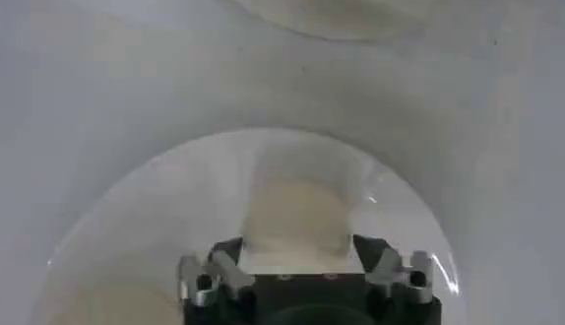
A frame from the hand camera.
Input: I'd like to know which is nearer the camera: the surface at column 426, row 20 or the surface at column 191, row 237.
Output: surface at column 191, row 237
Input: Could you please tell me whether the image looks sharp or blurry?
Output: Rather soft and blurry.
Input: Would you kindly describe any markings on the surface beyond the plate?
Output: The surface is mostly plain, with a few tiny dark specks on it.
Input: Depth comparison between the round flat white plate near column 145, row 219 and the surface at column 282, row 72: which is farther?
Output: surface at column 282, row 72
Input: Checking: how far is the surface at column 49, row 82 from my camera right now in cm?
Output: 22.2
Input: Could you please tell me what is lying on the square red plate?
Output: The plate is actually round and white, and pale, cream-coloured pieces are lying on it.
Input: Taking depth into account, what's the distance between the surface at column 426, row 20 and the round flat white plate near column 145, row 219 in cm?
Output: 27.6
